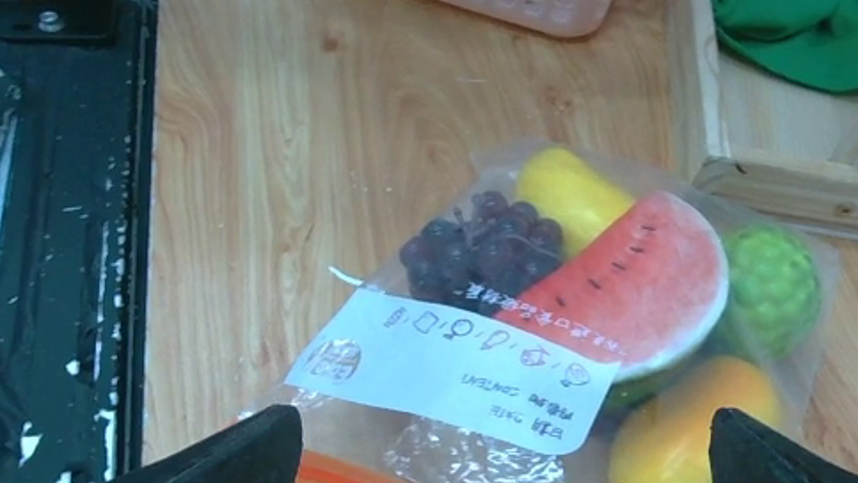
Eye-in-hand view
- Which way does the green ball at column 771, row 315 travel if it's shoved outward, away from the photo's middle, right or left?
= right
- If the gripper closed right now aiming at the green ball, on which side of the green ball, from the camera's view, would the gripper close, right or left?
= left
